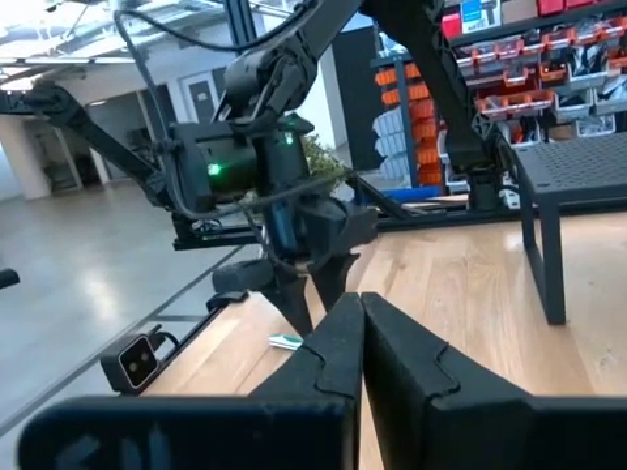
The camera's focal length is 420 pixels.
### which one closer to camera, pixel (173, 171) or pixel (184, 377)?
pixel (173, 171)

### ok so pixel (17, 142) and pixel (260, 204), which one is further away from the camera in this shot
pixel (17, 142)

### Between pixel (325, 246) and pixel (48, 226), which is nearer the lens?
pixel (325, 246)

